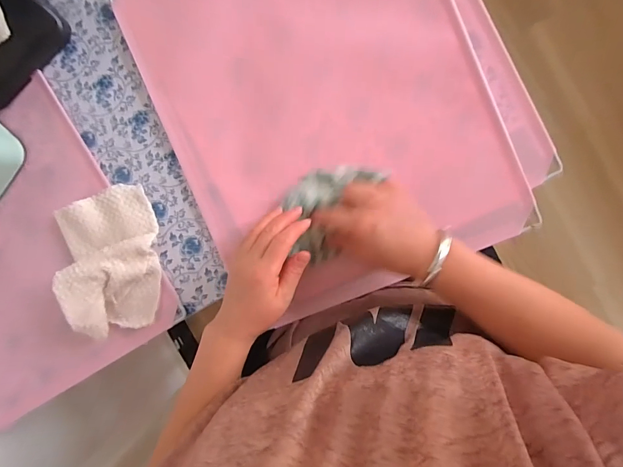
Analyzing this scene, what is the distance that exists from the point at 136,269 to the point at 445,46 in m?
0.425

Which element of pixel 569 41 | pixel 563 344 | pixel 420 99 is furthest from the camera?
pixel 569 41

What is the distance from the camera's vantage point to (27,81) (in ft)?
1.377

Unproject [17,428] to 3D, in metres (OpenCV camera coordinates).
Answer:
(-0.448, 0.297, 0.527)

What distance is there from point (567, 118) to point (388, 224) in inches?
35.47

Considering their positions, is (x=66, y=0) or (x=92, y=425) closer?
(x=66, y=0)

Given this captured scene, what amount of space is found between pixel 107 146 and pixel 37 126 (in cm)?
9.3

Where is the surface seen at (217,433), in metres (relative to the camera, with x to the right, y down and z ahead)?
(-0.066, 0.140, 0.243)

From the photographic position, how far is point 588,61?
95.4cm

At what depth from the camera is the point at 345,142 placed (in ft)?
1.306

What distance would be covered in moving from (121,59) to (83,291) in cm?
27.6

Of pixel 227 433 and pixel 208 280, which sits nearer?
pixel 227 433

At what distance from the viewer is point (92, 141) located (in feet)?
1.393

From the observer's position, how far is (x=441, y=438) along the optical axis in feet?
0.583

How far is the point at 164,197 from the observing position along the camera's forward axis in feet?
1.383

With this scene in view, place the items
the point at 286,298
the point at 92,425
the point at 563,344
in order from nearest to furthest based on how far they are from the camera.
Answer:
1. the point at 563,344
2. the point at 286,298
3. the point at 92,425

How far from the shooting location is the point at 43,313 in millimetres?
447

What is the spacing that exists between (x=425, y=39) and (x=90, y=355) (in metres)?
0.537

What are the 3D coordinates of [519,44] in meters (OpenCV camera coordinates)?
(0.535, -0.488, 0.904)

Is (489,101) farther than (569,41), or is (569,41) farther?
(569,41)

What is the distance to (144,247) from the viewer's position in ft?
1.320

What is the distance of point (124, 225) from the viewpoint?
1.371 feet

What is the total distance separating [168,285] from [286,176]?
197 mm
